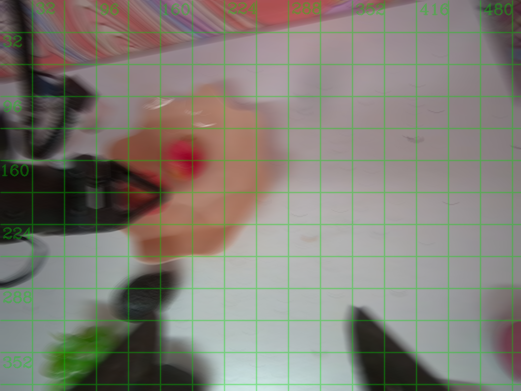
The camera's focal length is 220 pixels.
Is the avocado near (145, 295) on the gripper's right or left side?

left

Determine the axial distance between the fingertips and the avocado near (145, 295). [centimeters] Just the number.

14.1

